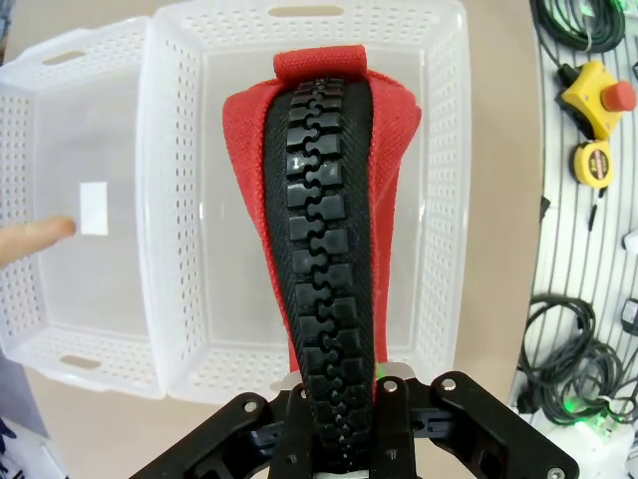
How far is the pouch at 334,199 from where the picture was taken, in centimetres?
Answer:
7.1 centimetres
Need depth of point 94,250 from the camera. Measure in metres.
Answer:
0.309 metres
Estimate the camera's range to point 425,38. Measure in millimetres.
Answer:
242 millimetres
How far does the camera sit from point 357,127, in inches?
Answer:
3.1 inches
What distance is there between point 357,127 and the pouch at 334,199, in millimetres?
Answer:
21 millimetres
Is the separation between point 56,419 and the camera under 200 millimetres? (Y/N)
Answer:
N
